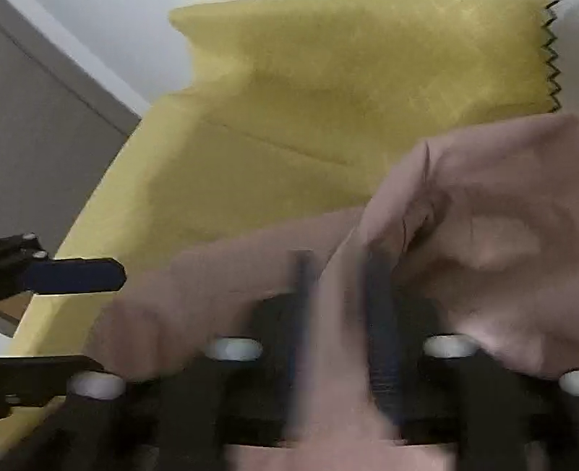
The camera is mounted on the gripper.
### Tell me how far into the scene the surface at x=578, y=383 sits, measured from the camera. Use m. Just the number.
0.062

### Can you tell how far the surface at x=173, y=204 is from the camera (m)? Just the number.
0.363

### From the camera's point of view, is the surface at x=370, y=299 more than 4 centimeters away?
Yep

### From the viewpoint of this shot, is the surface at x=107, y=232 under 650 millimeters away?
Yep

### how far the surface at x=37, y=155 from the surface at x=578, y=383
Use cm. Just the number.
156.9

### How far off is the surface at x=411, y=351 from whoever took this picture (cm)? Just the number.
8.0

